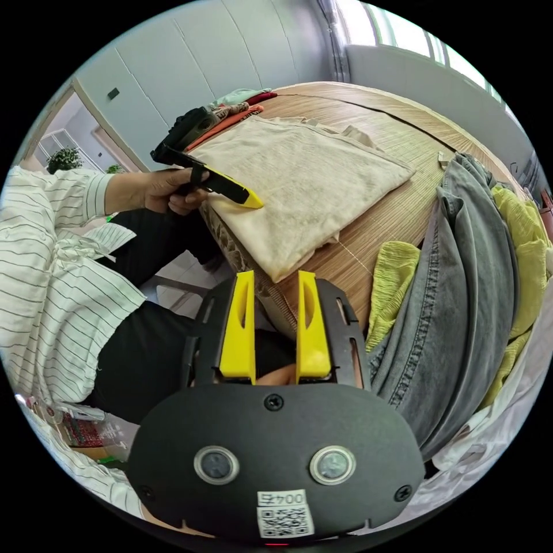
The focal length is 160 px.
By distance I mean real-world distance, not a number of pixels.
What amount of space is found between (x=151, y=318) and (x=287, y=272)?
0.243 m

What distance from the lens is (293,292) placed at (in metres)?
0.189

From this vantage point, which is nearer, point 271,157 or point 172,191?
point 172,191

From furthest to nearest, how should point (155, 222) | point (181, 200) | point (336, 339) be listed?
point (155, 222) > point (181, 200) > point (336, 339)

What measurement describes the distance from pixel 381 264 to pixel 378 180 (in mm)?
151

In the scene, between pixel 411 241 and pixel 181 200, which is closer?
pixel 411 241

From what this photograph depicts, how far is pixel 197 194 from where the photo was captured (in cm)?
21.1

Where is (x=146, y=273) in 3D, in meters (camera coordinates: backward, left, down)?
(-0.375, 0.385, -0.016)

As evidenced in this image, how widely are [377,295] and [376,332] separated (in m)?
0.043

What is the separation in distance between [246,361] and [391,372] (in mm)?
131

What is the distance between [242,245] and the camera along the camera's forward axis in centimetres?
23.7

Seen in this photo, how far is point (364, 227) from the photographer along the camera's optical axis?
0.199m

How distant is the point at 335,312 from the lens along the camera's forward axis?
0.270 feet

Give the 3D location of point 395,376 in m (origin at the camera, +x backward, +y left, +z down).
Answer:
(-0.103, -0.104, 0.086)

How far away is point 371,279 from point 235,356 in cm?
17.4

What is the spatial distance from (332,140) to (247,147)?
21.5cm

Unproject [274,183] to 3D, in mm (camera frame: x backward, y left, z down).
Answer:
(-251, 5, -166)

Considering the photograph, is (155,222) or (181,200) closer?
(181,200)

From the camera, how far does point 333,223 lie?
0.608 ft

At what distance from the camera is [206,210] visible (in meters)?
0.342

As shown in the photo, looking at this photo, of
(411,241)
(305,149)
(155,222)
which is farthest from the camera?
(155,222)

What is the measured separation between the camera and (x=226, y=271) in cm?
90.1

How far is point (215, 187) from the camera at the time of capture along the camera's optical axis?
0.207 metres
